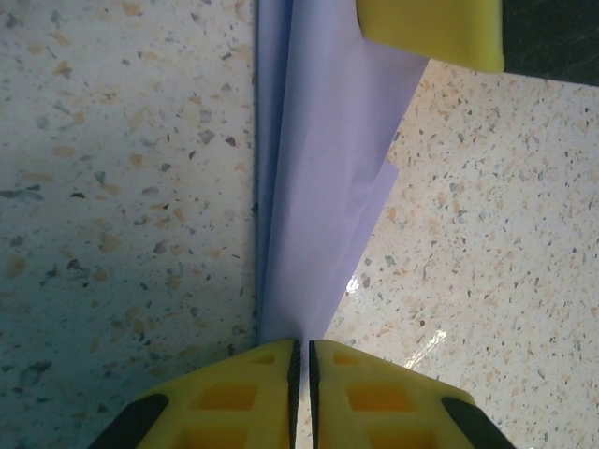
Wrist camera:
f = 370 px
Please tell me the depth of the point at (104, 398) as seen from the camera. Answer in mm. Roughly is fine. Write numbers in words.
Answer:
Seventy-eight millimetres.
Please tell me the depth of the point at (461, 208) as seen from the camera. Answer in mm. Roughly is fine. Write numbers in words.
Answer:
One hundred nineteen millimetres.
Please tell me the depth of the point at (311, 153) as seen from the camera. Answer in mm. Roughly is fine. Write numbers in words.
Answer:
Ninety-one millimetres.
Please tell me the depth of the point at (115, 339) as seen from the camera. Answer in mm. Roughly is fine. Write numbers in words.
Answer:
Seventy-eight millimetres.
Please tell me the depth of the point at (461, 52) as seen from the camera. Answer in mm. Roughly is fine. Write numbers in words.
Answer:
Seventy-one millimetres.
Please tell me the depth of the point at (56, 322) as seen from the camera. Answer in mm. Roughly is fine. Write numbers in words.
Answer:
Seventy-three millimetres.
Say the depth of the point at (518, 153). Answer in mm. Roughly is fine. Write numbers in words.
Answer:
One hundred twenty-nine millimetres.
